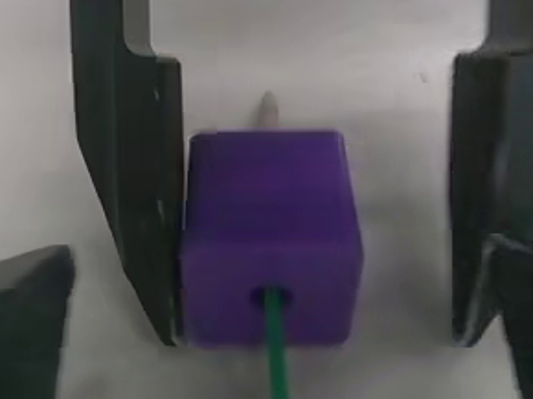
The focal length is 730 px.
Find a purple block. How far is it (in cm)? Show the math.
Pixel: (272, 219)
Edges: (184, 238), (359, 238)
Apparent size = 359 − 184 = 175 px
Actual size ≈ 2.7 cm
Depth = focal length × actual size / apparent size = 730 × 2.7 / 175 = 11.3 cm
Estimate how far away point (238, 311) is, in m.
0.122
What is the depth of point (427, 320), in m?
0.134
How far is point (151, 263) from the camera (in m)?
0.120
